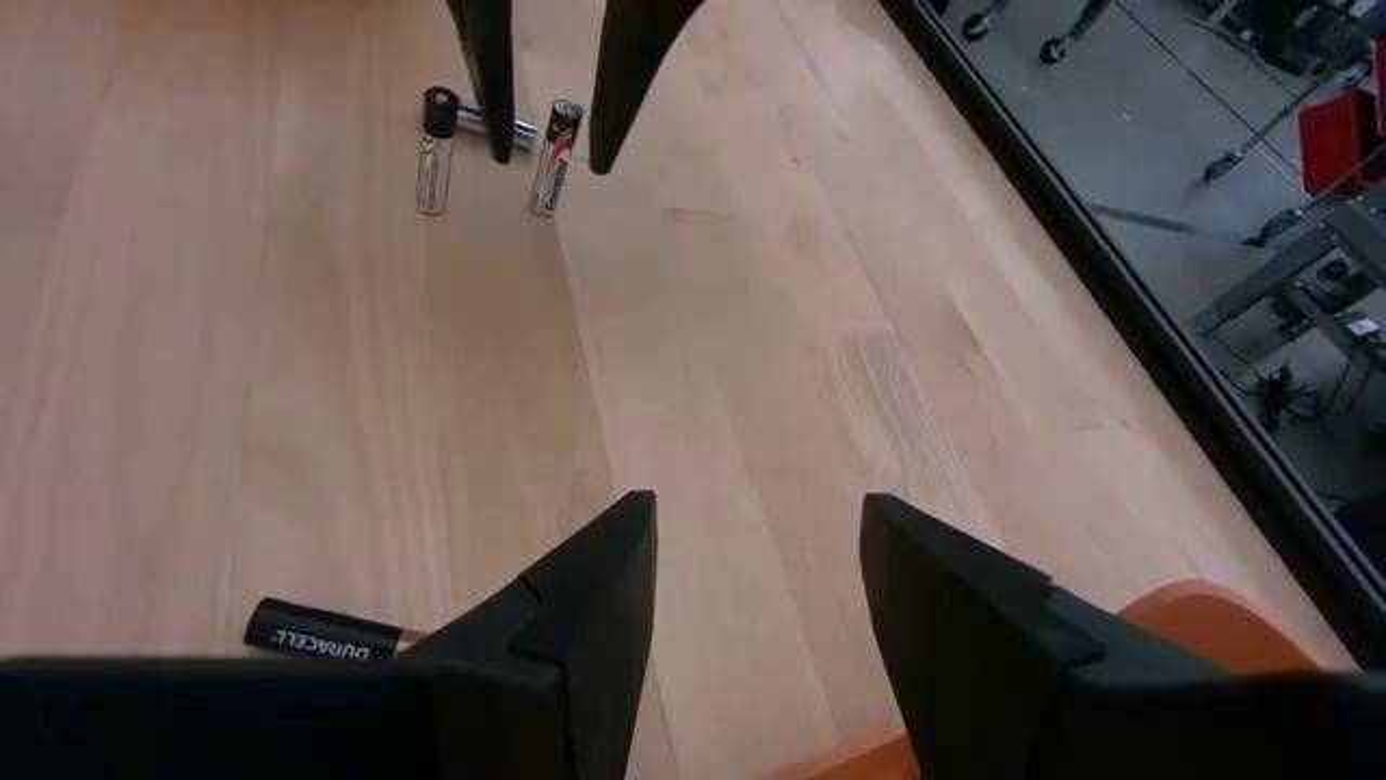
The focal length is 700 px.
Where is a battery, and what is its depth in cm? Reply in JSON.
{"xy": [566, 118], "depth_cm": 22.2}
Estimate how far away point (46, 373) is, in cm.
15.9
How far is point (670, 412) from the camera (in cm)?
21.9
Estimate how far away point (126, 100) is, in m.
0.21
